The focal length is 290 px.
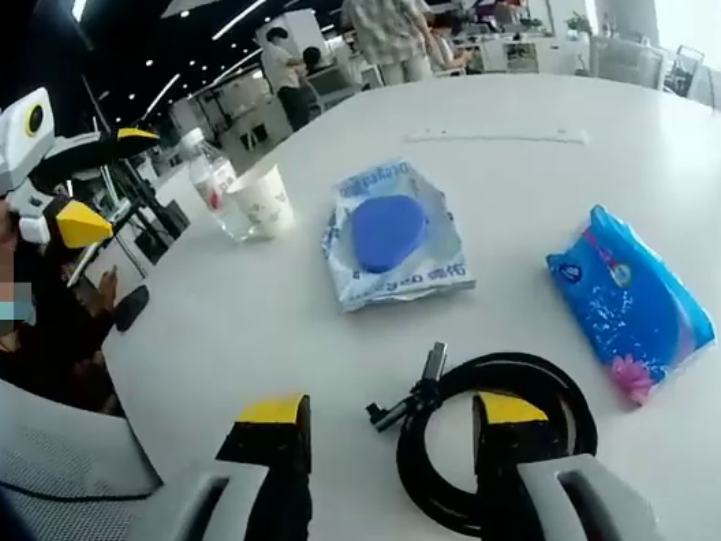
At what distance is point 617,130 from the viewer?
0.946ft

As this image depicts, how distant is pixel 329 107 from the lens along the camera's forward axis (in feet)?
8.88

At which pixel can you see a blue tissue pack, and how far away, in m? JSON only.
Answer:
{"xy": [628, 303], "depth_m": 0.118}

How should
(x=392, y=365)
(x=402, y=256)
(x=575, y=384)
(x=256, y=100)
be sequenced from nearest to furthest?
(x=575, y=384), (x=392, y=365), (x=402, y=256), (x=256, y=100)

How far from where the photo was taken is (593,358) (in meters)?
0.13

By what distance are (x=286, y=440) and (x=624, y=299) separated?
0.638 feet

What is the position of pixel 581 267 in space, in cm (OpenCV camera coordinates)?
(15.3, -0.3, 15.9)

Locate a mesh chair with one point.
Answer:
(32, 458)

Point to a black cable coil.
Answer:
(421,477)

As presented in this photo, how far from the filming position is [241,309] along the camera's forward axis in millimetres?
294

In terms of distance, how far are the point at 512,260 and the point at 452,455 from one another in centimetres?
15.5

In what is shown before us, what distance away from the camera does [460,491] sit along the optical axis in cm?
10.7

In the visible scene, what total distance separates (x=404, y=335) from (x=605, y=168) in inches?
12.51

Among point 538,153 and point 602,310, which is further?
point 538,153

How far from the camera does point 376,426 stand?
15.1 cm

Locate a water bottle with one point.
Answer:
[205,181]

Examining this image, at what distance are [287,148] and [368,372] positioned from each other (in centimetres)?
66.7

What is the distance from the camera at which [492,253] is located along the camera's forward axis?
22.4 centimetres

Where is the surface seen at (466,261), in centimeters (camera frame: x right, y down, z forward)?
(8.0, -0.7, 21.0)

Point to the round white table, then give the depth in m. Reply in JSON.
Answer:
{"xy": [291, 320], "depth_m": 0.254}

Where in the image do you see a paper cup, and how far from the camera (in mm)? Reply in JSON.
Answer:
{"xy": [262, 200], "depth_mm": 331}

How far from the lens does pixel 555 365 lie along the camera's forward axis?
13.8 centimetres

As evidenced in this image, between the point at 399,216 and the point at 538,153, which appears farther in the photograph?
the point at 538,153
